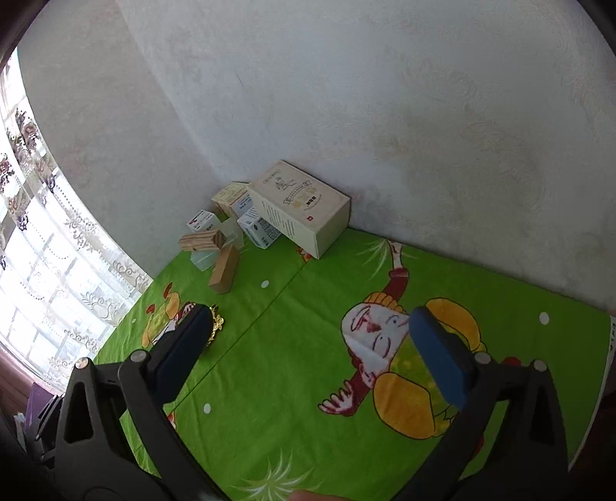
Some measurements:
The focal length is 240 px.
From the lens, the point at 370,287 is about 0.202 m away.
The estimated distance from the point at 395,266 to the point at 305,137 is 0.145 m.
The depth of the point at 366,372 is 0.150 m.
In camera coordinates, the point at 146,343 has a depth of 0.263 m.
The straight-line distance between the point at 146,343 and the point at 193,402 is 0.153 m.
